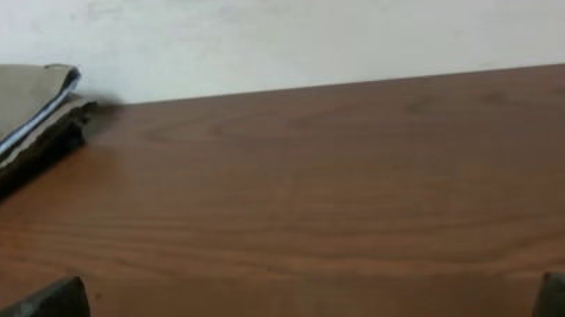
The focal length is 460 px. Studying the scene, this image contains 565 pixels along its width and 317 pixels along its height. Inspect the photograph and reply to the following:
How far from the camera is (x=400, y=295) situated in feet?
0.979

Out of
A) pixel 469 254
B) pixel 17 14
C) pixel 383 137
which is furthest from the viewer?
pixel 17 14

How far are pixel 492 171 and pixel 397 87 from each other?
21.0 cm

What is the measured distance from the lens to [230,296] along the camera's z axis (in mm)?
329

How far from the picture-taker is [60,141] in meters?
0.592

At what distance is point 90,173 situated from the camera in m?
0.530

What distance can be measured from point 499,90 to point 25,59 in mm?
672

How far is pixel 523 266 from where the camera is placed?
0.972 feet

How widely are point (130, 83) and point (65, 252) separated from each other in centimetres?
33.4

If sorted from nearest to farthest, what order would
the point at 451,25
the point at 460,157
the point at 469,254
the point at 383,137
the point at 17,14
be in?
the point at 469,254 < the point at 460,157 < the point at 383,137 < the point at 451,25 < the point at 17,14

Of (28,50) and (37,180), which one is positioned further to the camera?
(28,50)

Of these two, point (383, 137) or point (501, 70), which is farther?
point (501, 70)

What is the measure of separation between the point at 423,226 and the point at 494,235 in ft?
0.170

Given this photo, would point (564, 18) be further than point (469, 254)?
Yes

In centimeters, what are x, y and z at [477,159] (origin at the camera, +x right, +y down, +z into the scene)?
(17.9, 0.1, 40.6)

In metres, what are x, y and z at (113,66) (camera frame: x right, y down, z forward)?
(-0.245, -0.135, 0.673)

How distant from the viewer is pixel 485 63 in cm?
55.4

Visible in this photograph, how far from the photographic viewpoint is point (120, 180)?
504 mm

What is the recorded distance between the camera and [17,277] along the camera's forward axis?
0.399 meters

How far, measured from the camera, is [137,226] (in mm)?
424

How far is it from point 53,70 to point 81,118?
6.8 cm

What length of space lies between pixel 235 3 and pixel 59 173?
0.976 ft

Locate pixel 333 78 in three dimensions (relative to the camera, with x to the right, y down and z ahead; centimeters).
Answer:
(7.0, -10.8, 60.9)
